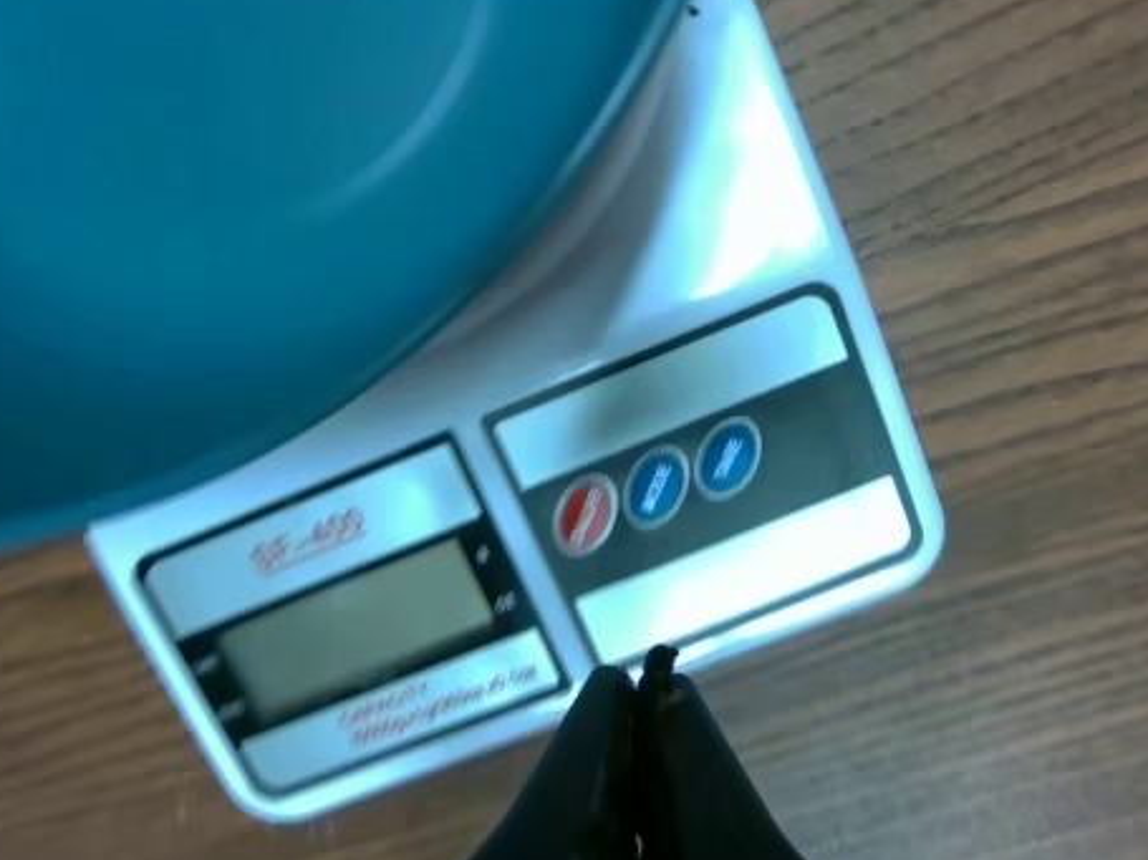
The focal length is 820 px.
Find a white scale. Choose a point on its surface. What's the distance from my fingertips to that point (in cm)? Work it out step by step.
Where the fingertips would meet: at (643, 711), depth ≈ 9.5 cm
White scale: at (700, 470), depth ≈ 15.2 cm
Ahead = object depth − fingertip depth = 15.2 − 9.5 = 5.7 cm
Right of the fingertips ≈ 1.0 cm
Down from the fingertips ≈ -2.5 cm
Straight-line distance = √(ahead² + right² + down²) = √(5.7² + 1.0² + (-2.5)²) = 6.3 cm
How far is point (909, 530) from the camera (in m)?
0.154
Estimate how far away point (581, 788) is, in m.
0.065
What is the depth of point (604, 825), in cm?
6.2
